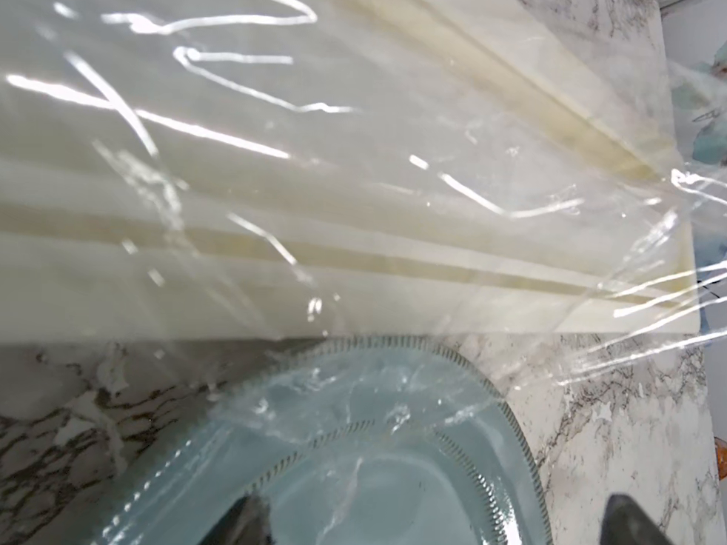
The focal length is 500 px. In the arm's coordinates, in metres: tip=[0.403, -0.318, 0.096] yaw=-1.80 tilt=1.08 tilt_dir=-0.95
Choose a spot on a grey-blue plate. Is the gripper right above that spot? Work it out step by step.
Grey-blue plate: pixel (437, 540)
Where the gripper would land: (428, 515)
Gap right in the picture ≈ 0.087 m
Gap up in the picture ≈ -0.033 m
Picture right, in the arm's axes = (cos(yaw), sin(yaw)) = (cos(-1.80), sin(-1.80)) = (-0.227, -0.974)
Picture up, in the arm's axes = (-sin(yaw), cos(yaw)) = (0.974, -0.227)
Move = gap right · picture right + gap up · picture up = 0.087 · (-0.227, -0.974) + (-0.033) · (0.974, -0.227) = (-0.052, -0.077) m
New position = tip + move = (0.403, -0.318) + (-0.052, -0.077) = (0.351, -0.395) m
Length of the move = √((-0.052)² + (-0.077)²) = 0.093 m
Lined up (within 0.02 m)? 0.093 ≥ 0.02, so no
